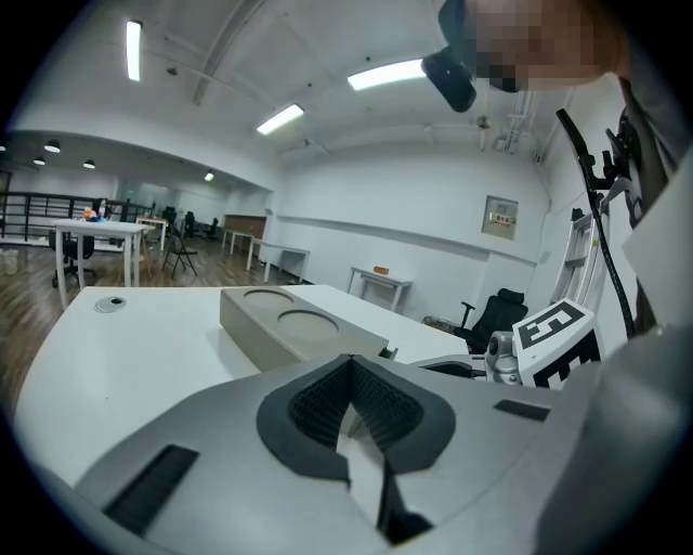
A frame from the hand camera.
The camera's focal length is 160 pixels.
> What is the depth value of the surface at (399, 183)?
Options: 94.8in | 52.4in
94.8in
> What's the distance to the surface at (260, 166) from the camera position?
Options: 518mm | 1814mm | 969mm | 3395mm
3395mm
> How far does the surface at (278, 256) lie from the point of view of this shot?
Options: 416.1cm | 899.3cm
416.1cm
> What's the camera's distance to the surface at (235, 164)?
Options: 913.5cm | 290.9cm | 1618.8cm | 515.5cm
290.9cm
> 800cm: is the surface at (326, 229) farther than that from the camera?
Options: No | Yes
No
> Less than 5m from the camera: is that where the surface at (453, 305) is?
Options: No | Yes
Yes
